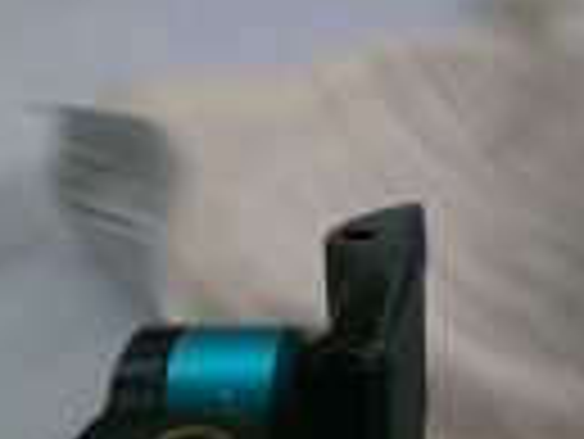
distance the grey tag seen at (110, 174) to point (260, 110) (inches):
1.3
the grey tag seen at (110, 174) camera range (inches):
7.8
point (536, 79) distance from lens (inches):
8.3
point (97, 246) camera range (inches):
7.5
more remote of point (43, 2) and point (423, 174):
point (43, 2)
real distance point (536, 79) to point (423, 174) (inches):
1.4
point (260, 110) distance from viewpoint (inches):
8.3
